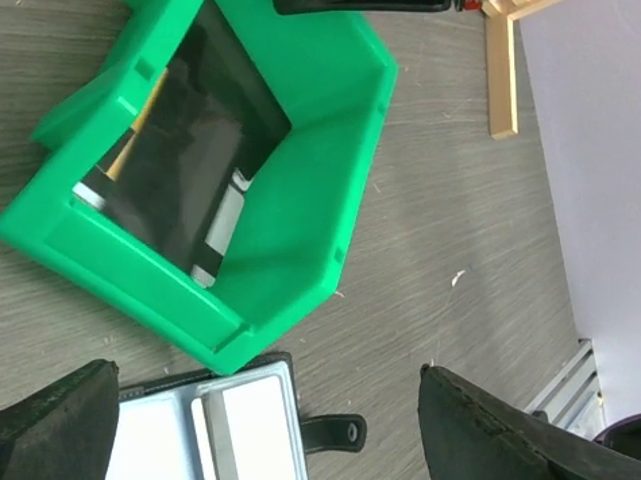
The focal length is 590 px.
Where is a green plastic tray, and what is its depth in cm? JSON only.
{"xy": [325, 65], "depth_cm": 31.6}
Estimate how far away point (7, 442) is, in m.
0.09
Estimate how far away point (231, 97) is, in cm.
32.0
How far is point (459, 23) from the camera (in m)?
0.56
